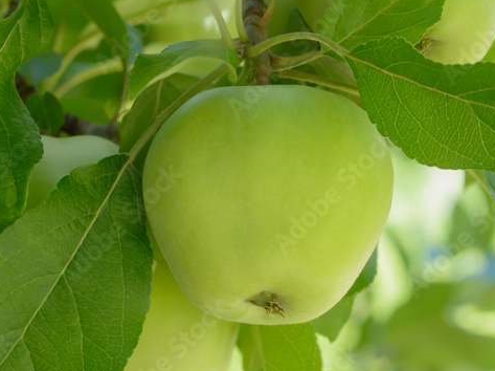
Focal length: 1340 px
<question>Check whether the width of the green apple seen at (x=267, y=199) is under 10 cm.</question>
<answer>Yes</answer>
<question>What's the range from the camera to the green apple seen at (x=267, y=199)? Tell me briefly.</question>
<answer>37.1 cm, roughly.</answer>
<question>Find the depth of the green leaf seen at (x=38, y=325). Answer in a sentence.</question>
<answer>The camera is 37.9 cm from the green leaf seen at (x=38, y=325).</answer>
